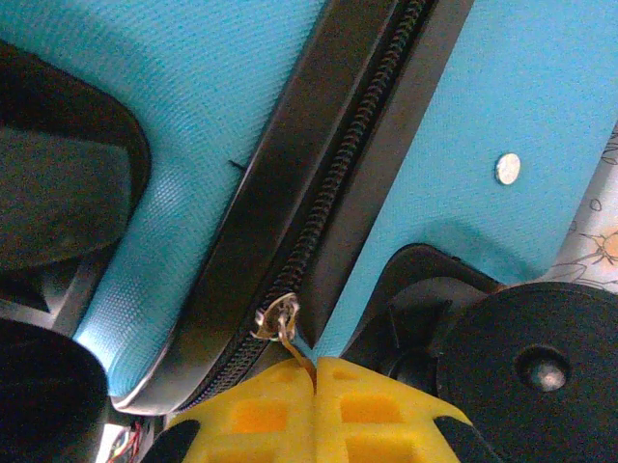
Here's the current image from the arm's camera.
Depth estimate for pixel x=528, y=355, please. Reply in plain English.

4.0 in or so.

how far away is pixel x=206, y=390 from the camera in this shot
Reply in plain English.

Depth: 3.8 in.

Measure the straight-line distance from pixel x=115, y=130 to pixel x=579, y=265. Reply in plain English.

I get 6.3 in.

Of pixel x=579, y=265 and pixel x=448, y=420, which has the smaller depth? Reply in plain English.

Pixel x=448, y=420, it seems.

